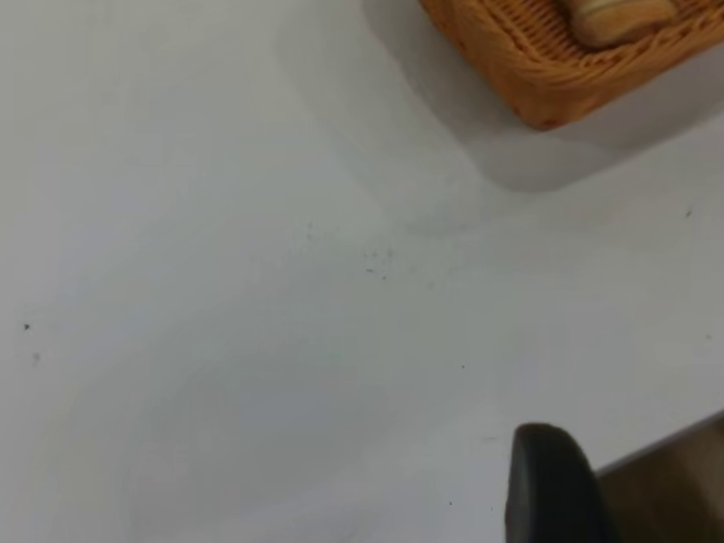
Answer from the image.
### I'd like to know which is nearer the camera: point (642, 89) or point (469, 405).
Point (469, 405).

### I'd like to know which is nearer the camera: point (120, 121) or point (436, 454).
Point (436, 454).

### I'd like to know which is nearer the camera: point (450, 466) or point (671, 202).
Point (450, 466).

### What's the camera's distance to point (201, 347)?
467 millimeters.

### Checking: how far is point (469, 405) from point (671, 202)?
167 millimeters.

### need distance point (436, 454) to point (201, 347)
140 millimeters.

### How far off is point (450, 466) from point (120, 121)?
301 millimeters.

